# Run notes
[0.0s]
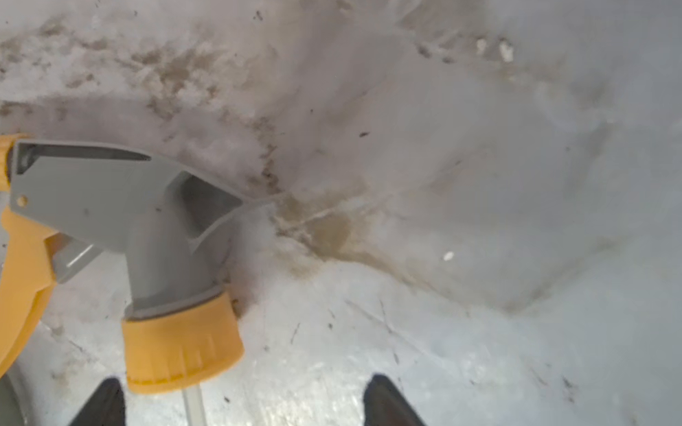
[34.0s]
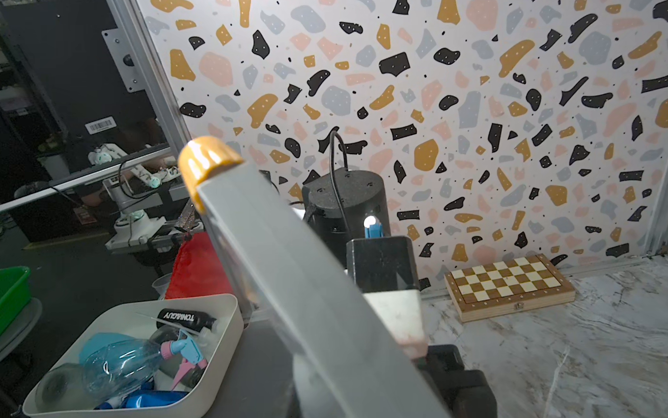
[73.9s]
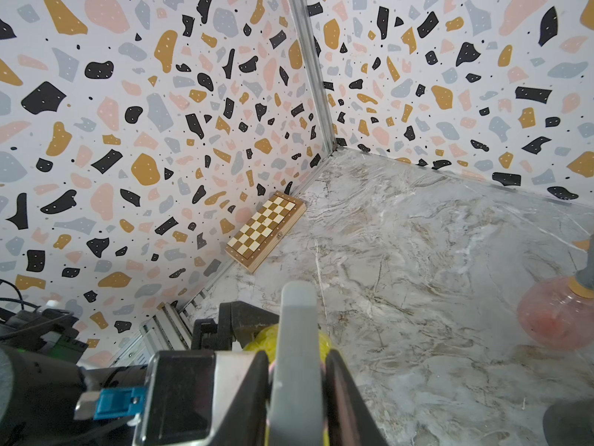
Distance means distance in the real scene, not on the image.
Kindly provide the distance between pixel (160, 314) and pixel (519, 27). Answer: Approx. 96 cm.
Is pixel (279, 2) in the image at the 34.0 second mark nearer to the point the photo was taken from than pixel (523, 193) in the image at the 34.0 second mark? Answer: Yes.
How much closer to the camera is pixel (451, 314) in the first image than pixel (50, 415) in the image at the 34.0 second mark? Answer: 49 cm.
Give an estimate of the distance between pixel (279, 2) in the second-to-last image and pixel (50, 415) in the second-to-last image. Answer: Approx. 80 cm.
